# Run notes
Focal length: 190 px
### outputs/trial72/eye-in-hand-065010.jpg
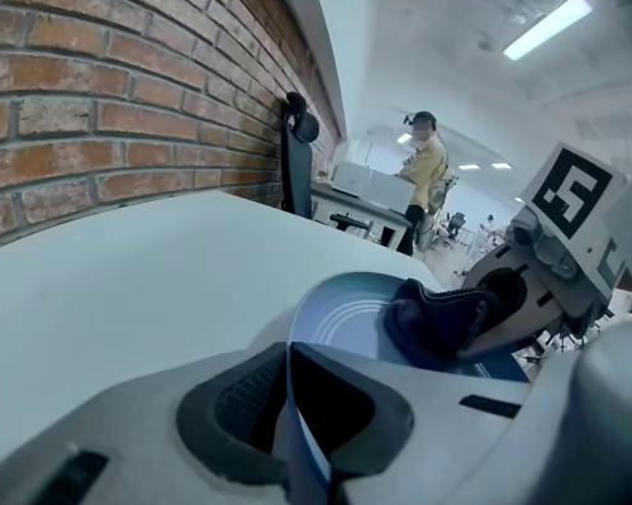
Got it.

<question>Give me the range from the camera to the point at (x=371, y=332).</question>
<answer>7.0 in</answer>
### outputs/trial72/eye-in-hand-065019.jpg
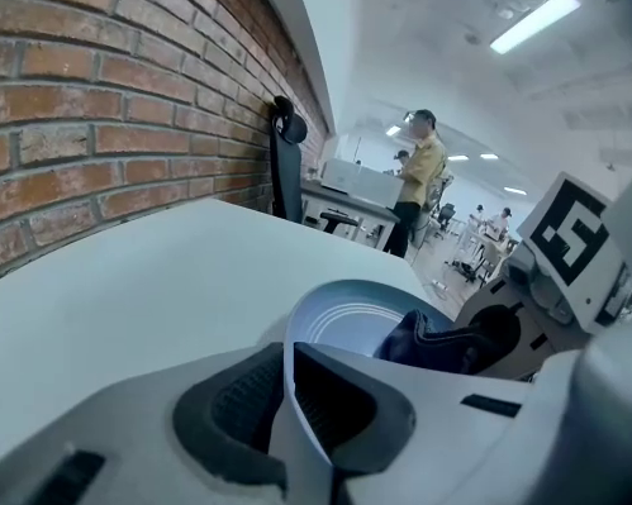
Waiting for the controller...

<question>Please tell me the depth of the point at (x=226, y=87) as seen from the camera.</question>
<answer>15.5 in</answer>
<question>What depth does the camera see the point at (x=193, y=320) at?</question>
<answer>6.7 in</answer>
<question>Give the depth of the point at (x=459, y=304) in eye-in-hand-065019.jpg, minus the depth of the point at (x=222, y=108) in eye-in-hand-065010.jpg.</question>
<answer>65.7 in</answer>
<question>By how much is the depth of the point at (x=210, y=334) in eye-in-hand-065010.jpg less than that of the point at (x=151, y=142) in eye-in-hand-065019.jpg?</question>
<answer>4.9 in</answer>
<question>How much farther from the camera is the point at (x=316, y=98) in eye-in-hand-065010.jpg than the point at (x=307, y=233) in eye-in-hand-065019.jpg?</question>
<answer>22.2 in</answer>
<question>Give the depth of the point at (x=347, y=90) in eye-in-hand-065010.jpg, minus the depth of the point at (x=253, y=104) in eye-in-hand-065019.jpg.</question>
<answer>24.8 in</answer>
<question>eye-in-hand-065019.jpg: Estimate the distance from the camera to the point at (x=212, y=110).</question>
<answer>15.2 in</answer>
